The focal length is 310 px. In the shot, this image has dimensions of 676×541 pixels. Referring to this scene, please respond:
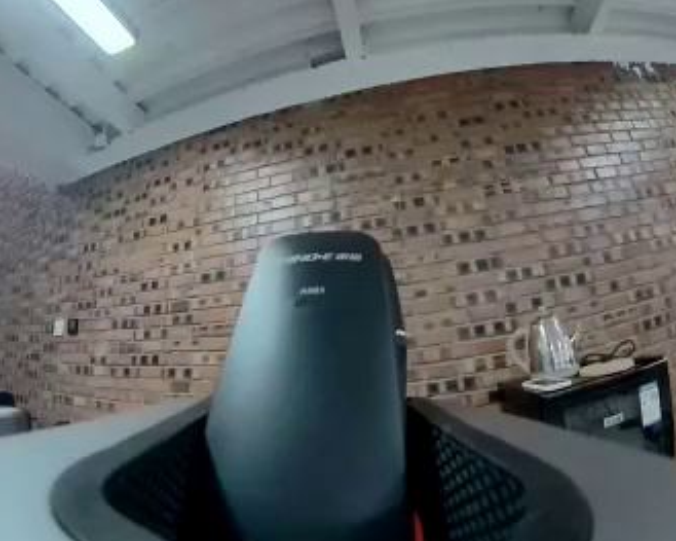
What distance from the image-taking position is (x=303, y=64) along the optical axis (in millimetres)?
1660

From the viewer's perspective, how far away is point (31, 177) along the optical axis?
184.4cm

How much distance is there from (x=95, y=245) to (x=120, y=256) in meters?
0.248

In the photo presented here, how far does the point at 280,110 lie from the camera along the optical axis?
146.4 cm

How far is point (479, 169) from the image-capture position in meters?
1.207

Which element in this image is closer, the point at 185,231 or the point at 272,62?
the point at 185,231

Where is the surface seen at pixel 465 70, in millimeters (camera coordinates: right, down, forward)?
(648, -978, 1333)

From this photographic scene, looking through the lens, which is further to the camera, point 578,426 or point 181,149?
point 181,149

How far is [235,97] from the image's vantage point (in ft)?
5.063

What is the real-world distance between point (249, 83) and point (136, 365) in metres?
1.739

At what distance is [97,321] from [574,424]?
197.2 centimetres

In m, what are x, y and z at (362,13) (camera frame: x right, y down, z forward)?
(0.155, -1.371, 1.373)

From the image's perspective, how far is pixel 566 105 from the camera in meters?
1.203

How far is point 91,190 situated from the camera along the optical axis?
5.287 ft

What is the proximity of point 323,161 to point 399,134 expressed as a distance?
14.20 inches

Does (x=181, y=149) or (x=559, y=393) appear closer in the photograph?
(x=559, y=393)

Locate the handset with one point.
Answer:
[313, 433]

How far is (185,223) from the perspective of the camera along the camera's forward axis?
1399mm
